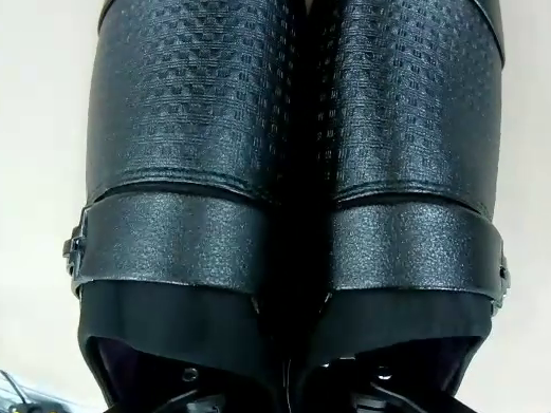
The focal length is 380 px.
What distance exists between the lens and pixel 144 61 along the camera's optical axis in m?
0.097

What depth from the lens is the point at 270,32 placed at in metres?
0.101

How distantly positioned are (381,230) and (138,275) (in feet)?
0.198

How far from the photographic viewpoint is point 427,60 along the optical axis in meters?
0.097

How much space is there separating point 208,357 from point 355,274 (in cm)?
4.1

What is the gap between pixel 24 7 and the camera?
0.470ft

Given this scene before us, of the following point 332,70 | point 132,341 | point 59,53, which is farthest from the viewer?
point 59,53

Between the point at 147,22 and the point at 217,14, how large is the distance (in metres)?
0.021

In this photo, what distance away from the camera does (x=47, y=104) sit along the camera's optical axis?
0.530ft

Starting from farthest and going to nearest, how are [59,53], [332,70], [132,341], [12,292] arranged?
[12,292] > [59,53] > [332,70] > [132,341]

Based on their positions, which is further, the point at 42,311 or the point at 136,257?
the point at 42,311

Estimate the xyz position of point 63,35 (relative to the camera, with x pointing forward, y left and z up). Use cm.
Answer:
(14.9, 10.0, 8.1)

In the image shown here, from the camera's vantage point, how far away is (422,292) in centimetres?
8.8

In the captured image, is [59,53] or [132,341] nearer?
[132,341]

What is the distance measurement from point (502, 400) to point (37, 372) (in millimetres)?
352

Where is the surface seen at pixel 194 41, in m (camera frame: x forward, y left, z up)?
(0.095, 0.022, 0.044)

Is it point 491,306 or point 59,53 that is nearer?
point 491,306

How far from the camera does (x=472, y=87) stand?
101 millimetres

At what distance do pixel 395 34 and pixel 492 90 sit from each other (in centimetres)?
3.9

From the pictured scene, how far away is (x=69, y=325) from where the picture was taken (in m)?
0.210

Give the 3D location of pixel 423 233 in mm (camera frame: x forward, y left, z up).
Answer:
(90, -37, -7)

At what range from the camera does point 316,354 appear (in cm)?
9.0
